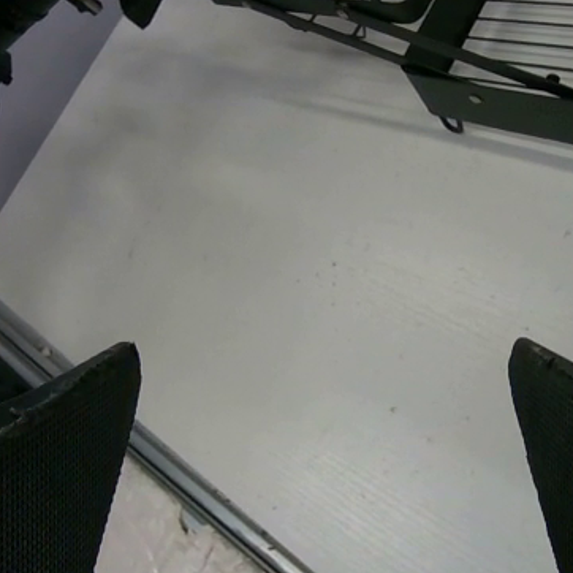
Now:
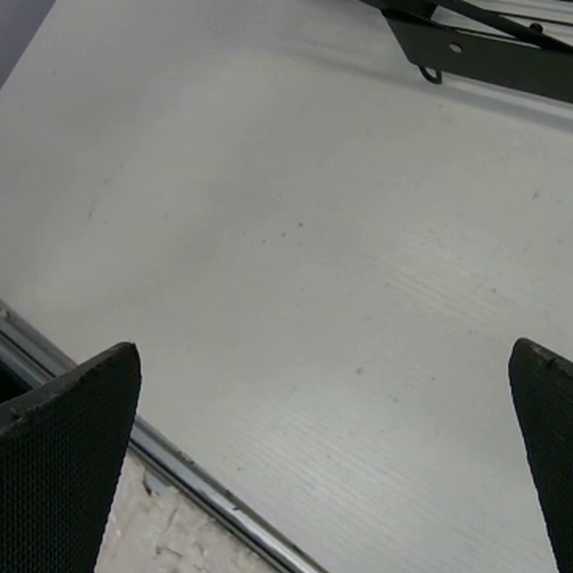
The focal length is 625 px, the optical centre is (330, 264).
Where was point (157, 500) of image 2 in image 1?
[193, 539]
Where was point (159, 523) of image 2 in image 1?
[195, 562]
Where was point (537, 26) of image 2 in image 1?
[554, 76]
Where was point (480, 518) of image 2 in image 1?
[515, 559]
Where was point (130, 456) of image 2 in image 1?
[166, 493]
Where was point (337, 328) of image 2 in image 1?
[370, 368]
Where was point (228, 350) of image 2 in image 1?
[263, 391]
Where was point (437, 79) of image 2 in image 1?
[459, 129]
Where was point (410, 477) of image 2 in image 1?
[444, 517]
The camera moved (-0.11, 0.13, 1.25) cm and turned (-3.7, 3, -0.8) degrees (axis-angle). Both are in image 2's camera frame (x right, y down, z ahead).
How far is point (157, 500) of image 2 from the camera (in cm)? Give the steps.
Same point in image 1: (193, 539)
Lens distortion: small
With the camera's turn undone = (193, 539) rotated by (3.7, -3, 0.8) degrees = (159, 493)
Disparity in y = 493 − 500 = -7 px, too small to triangulate
Depth ≈ 43.7 cm
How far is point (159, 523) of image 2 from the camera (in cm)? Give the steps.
Same point in image 1: (195, 562)
Lens distortion: small
With the camera's turn undone = (195, 562) rotated by (3.7, -3, 0.8) degrees = (161, 515)
Disparity in y = 515 − 523 = -8 px, too small to triangulate
Depth ≈ 43.1 cm
